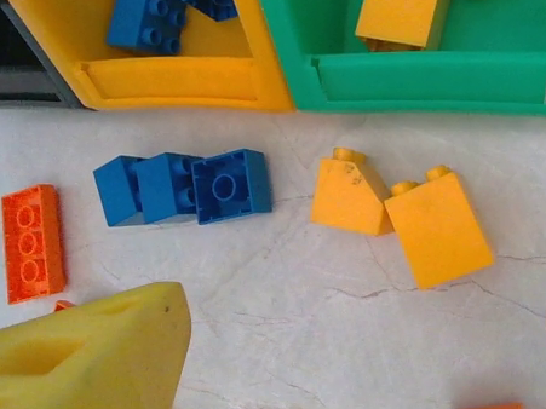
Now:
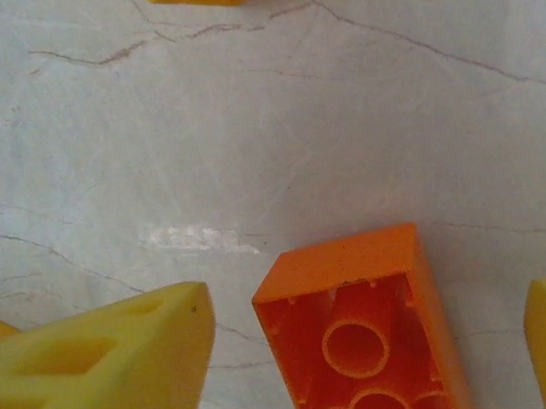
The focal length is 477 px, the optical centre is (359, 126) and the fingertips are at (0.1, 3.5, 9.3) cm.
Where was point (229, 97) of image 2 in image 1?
[425, 322]
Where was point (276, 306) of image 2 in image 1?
out of view
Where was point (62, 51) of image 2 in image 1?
[344, 289]
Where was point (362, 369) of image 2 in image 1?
out of view
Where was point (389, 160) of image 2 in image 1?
[507, 365]
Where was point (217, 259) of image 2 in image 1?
out of view
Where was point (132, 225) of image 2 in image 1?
[363, 387]
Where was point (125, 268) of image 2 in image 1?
out of view
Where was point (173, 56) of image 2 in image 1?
[400, 298]
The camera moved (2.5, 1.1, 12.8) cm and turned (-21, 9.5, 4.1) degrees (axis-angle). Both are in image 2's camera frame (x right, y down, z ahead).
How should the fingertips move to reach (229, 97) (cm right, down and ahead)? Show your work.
Match in image 1: (425, 322)
Lens distortion: small
With the camera's turn undone = (425, 322) rotated by (21, -9.5, -4.1) degrees = (349, 134)
Shift in x = 349 − 229 = 120 px
Pixels from centre = 349 − 359 = -10 px
Depth = (focal length × move right − pixels from centre × move ahead) ÷ shift = (477 × 2.5 − (-10) × 12.8) ÷ 120 = (1192.5 − (-128)) ÷ 120 = 1320.5 ÷ 120 = 11.0 cm
Right of the camera = (x − centre x) × depth ÷ focal length = (229 − 359) × 11.0 ÷ 477 = -3.0 cm
Down from the camera = (y − centre y) × depth ÷ focal length = (97 − 126) × 11.0 ÷ 477 = -0.7 cm
Offset = (right, down, depth) − fingertips = (-3.0, -0.7, 11.0) − (0.1, 3.5, 9.3) = (-3.1, -4.2, 1.7) cm
Between the fingers? no
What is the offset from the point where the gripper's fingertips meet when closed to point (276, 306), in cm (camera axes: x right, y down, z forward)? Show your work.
Match in image 1: out of view, so can't triangulate
Estimated depth ≈ 9.2 cm
Right of the camera = (x − centre x) × depth ÷ focal length = (276 − 359) × 9.2 ÷ 477 = -1.6 cm
Down from the camera = (y − centre y) × depth ÷ focal length = (306 − 126) × 9.2 ÷ 477 = 3.5 cm
Offset = (right, down, depth) − fingertips = (-1.6, 3.5, 9.2) − (0.1, 3.5, 9.3) = (-1.7, 0.0, -0.1) cm
Between the fingers? yes
